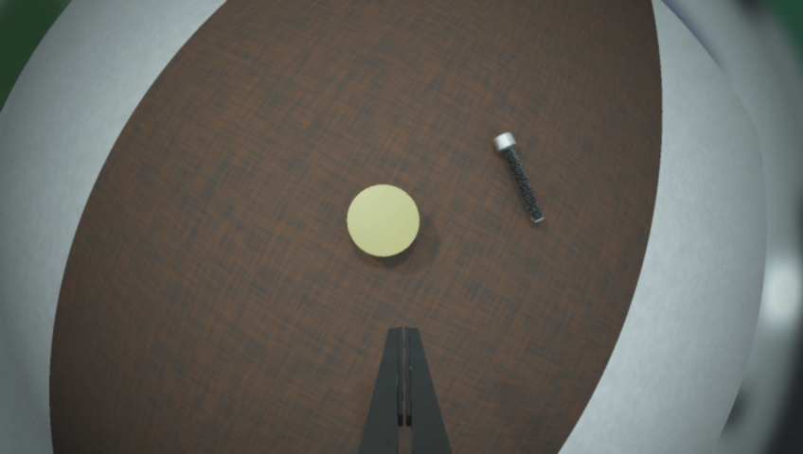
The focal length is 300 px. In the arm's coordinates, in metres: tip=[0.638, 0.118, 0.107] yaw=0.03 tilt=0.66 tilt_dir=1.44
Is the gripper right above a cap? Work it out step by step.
Cap: pixel (383, 220)
Going straight down, the gripper lands at: (385, 301)
Offset right in the image ≈ -0.003 m
Offset up in the image ≈ 0.059 m
Image right, in the arm's axes = (cos(yaw), sin(yaw)) = (cos(0.03), sin(0.03)) = (1.000, 0.030)
Image up, in the arm's axes = (-sin(yaw), cos(yaw)) = (-0.030, 1.000)
Move = offset right × image right + offset up × image up = -0.003 × (1.000, 0.030) + 0.059 × (-0.030, 1.000) = (-0.005, 0.059) m
Target = tip + move = (0.638, 0.118) + (-0.005, 0.059) = (0.633, 0.177) m
Length of the move = √((-0.005)² + 0.059²) = 0.059 m
Lined up (within 0.02 m)? 0.059 ≥ 0.02, so no
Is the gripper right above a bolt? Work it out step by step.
Bolt: pixel (508, 151)
Going straight down, the gripper lands at: (385, 301)
Offset right in the image ≈ 0.104 m
Offset up in the image ≈ 0.123 m
Image right, in the arm's axes = (cos(yaw), sin(yaw)) = (cos(0.03), sin(0.03)) = (1.000, 0.030)
Image up, in the arm's axes = (-sin(yaw), cos(yaw)) = (-0.030, 1.000)
Move = offset right × image right + offset up × image up = 0.104 × (1.000, 0.030) + 0.123 × (-0.030, 1.000) = (0.100, 0.126) m
Target = tip + move = (0.638, 0.118) + (0.100, 0.126) = (0.738, 0.244) m
Length of the move = √(0.100² + 0.126²) = 0.161 m
Lined up (within 0.02 m)? 0.161 ≥ 0.02, so no
